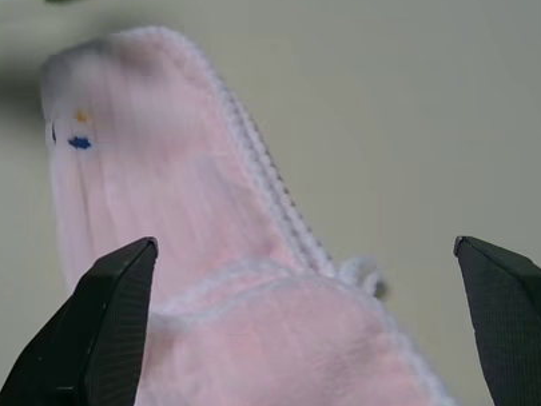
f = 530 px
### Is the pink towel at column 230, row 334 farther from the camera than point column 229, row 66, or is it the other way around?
point column 229, row 66

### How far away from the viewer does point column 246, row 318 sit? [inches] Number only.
9.1

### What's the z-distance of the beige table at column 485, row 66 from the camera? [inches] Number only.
13.6

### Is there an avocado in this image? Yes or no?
no

